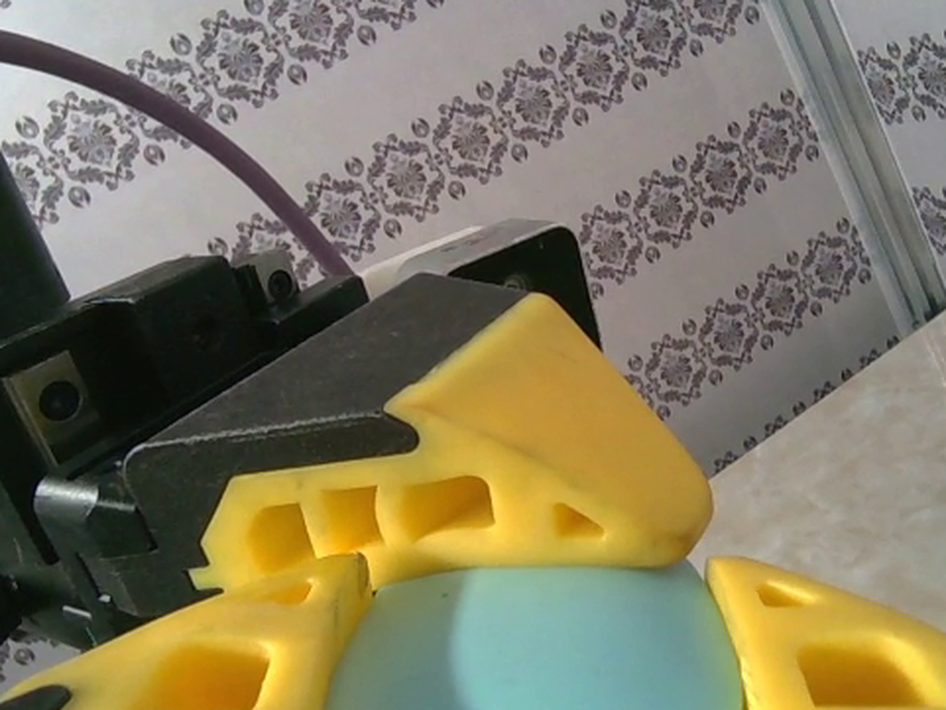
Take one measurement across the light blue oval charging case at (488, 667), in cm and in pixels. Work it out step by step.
Actual span ≈ 3.8 cm
Endpoints: (339, 667), (738, 667)
Span in the image = 738 − 339 = 399 px
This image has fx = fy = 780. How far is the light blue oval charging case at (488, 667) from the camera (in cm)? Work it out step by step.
Depth = focal length × actual span ÷ span in the image = 780 × 3.8 ÷ 399 = 7.4 cm
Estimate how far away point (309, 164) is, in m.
0.60
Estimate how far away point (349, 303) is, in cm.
15.3
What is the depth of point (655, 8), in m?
0.65
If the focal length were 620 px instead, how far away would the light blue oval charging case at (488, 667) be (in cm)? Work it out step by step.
Depth = focal length × actual span ÷ span in the image = 620 × 3.8 ÷ 399 = 5.9 cm
